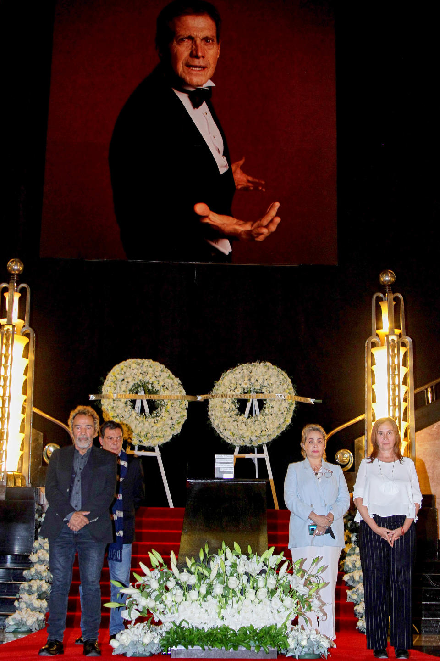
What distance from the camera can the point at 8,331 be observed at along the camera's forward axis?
648cm

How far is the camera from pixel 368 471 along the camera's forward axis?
4012mm

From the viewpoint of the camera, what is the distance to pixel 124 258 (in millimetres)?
8719

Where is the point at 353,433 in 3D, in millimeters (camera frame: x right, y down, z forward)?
(1600, 1236, 8391)

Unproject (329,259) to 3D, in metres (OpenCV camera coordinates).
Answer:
(1.37, -0.88, 8.73)

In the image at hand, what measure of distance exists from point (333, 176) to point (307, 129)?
732 millimetres

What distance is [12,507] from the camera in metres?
5.37

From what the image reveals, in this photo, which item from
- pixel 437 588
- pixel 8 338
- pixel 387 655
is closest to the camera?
pixel 387 655

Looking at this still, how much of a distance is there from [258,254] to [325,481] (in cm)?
492

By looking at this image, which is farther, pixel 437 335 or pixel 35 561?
pixel 437 335

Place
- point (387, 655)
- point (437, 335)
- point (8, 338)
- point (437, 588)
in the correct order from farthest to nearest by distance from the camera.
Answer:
point (437, 335)
point (8, 338)
point (437, 588)
point (387, 655)

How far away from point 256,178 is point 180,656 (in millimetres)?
6670

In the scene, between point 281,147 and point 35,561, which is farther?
point 281,147

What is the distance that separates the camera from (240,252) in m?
8.79

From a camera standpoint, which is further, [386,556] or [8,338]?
[8,338]

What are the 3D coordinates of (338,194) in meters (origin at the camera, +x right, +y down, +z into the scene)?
(1.54, -1.76, 9.07)

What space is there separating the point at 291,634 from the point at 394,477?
3.57ft

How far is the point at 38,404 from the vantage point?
839 cm

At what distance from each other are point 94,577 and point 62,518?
1.29 feet

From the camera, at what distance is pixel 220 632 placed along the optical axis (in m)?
3.23

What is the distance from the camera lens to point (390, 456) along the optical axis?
13.2 ft

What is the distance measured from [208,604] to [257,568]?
10.9 inches

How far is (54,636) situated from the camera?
3.90 metres
